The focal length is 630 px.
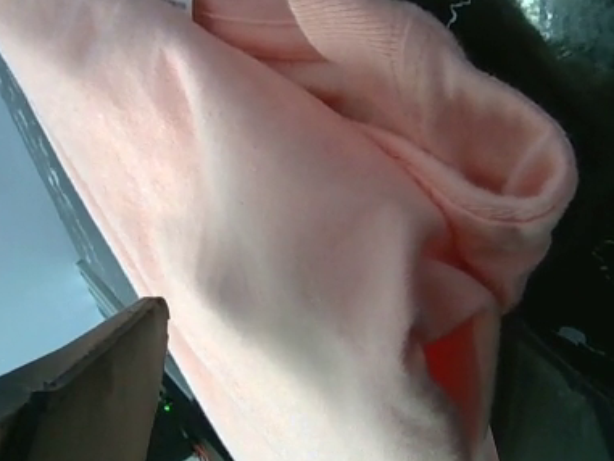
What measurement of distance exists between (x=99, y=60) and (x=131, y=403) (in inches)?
3.36

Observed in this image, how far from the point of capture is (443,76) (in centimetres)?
10.7

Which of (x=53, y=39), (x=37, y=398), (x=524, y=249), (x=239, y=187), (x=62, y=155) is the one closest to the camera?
(x=37, y=398)

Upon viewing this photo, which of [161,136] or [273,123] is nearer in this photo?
[273,123]

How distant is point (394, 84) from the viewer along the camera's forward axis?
11.4cm

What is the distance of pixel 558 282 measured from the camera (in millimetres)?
125

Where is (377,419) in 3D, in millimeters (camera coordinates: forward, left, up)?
(128, -14, -38)

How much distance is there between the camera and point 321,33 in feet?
0.39

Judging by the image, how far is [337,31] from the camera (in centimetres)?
11.7

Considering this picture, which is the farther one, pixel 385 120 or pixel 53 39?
pixel 53 39

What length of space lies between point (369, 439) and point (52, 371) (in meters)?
0.07

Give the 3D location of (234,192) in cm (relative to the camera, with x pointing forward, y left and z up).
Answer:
(13.2, 1.5, 0.8)

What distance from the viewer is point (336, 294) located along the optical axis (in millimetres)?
120

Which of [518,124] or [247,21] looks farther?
[247,21]

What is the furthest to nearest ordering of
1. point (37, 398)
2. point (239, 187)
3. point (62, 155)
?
point (62, 155) → point (239, 187) → point (37, 398)

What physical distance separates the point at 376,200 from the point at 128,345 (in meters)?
0.05

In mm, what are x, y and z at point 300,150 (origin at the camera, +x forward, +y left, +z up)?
(121, 1, 15)

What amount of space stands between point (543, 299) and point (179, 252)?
8.8cm

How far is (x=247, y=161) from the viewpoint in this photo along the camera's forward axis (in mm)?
127

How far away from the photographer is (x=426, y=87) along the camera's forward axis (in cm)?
11.0

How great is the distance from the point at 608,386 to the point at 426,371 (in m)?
0.04

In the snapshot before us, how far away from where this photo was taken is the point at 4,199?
741 mm
